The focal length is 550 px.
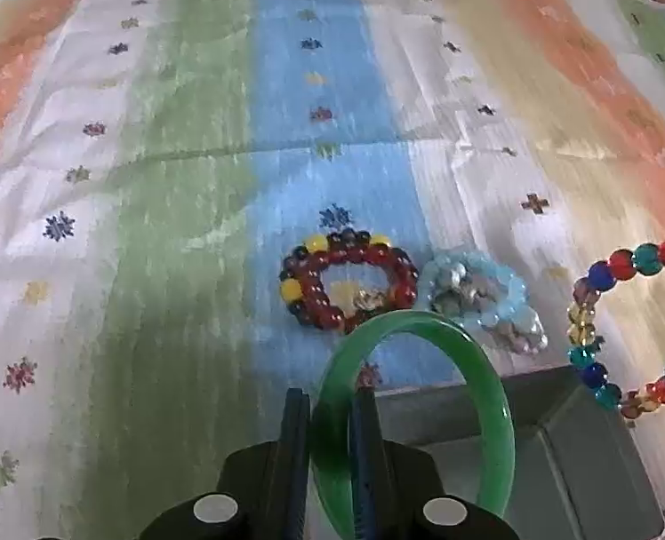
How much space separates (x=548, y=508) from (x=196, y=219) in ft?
0.905

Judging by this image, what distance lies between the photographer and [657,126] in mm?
478

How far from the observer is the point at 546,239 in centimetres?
35.7

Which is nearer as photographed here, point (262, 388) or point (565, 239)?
point (262, 388)

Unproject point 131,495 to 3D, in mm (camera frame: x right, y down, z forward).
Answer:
(-95, 107, 231)

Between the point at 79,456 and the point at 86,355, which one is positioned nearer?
the point at 79,456

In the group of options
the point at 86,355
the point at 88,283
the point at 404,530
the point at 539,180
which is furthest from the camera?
the point at 539,180

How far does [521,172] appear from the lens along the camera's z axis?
396mm

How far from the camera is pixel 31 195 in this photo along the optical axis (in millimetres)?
355

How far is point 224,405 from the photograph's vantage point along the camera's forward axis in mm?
271

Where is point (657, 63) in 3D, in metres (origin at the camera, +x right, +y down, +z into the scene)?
(0.419, -0.267, 0.578)

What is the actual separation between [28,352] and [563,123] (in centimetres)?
45.3

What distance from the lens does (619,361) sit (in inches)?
11.69

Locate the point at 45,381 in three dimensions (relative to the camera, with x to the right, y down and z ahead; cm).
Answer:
(-15.6, 6.1, 26.4)

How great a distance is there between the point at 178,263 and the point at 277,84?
20.9 centimetres

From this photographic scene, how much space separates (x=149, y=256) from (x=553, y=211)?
280mm

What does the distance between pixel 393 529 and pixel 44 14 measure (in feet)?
2.236

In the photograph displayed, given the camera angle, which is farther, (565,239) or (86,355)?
(565,239)

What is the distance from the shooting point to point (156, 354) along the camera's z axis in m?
0.285

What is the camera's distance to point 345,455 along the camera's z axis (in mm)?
112

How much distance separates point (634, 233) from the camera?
36.8 centimetres

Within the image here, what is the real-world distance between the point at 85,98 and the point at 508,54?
421mm

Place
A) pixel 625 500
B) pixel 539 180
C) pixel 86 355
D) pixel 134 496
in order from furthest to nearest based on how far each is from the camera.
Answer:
pixel 539 180
pixel 86 355
pixel 134 496
pixel 625 500
